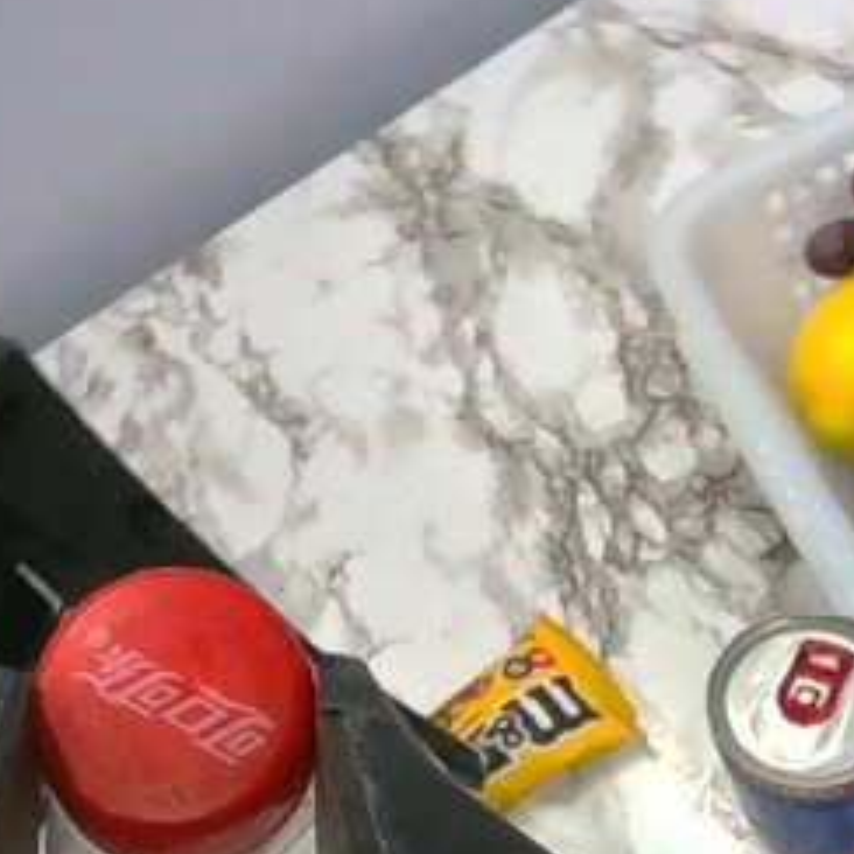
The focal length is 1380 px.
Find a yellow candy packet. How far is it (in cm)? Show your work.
Position in the image: (544, 712)
Edge pixels: (499, 660), (566, 767)
Apparent size = sqrt((566 - 499)^2 + (767 - 660)^2) = 126 px
Real size: about 5.0 cm
Distance = focal length * real size / apparent size = 1380 * 5.0 / 126 = 54.8 cm
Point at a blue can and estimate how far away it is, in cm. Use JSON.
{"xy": [813, 722], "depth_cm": 35.8}
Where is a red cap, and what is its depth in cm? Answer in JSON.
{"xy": [169, 680], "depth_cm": 13.3}
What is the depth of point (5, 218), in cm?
77.9
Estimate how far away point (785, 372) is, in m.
0.524
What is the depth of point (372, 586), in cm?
60.7
